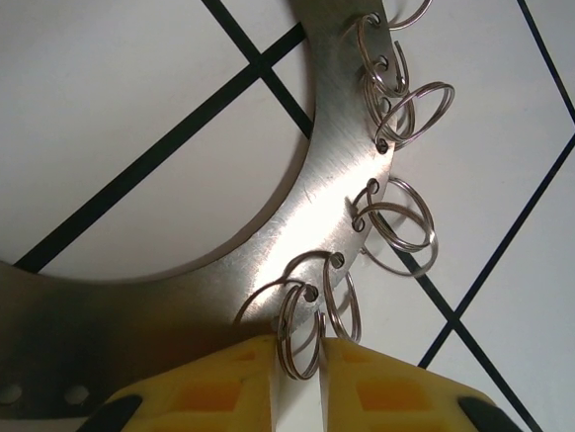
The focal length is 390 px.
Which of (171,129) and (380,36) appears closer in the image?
(171,129)

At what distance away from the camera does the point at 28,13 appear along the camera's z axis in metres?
0.07

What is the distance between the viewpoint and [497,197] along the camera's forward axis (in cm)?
13.6

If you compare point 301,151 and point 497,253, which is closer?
point 301,151

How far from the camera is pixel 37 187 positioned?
0.251 ft

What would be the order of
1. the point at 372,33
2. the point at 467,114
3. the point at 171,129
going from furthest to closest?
the point at 467,114 → the point at 372,33 → the point at 171,129

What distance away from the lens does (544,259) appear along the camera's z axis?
150 mm

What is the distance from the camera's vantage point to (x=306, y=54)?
0.330ft

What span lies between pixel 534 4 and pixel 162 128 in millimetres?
143

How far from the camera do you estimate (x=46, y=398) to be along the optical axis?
0.08 m

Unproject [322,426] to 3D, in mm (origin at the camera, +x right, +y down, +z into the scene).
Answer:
(10, 58, 107)

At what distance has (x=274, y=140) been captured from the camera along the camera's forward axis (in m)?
0.10

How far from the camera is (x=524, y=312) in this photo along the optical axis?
0.14 metres

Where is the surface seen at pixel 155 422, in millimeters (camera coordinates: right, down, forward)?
(-20, 31, 59)

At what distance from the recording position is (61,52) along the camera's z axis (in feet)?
0.25

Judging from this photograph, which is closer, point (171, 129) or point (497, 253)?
point (171, 129)

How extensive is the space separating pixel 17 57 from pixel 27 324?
51 millimetres

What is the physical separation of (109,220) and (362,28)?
3.16 inches

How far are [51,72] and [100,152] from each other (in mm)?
17

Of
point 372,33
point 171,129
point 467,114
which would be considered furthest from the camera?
point 467,114

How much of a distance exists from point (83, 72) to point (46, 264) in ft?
0.13

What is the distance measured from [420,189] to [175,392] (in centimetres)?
8.9

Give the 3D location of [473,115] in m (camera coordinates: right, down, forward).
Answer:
(0.062, -0.034, 0.129)
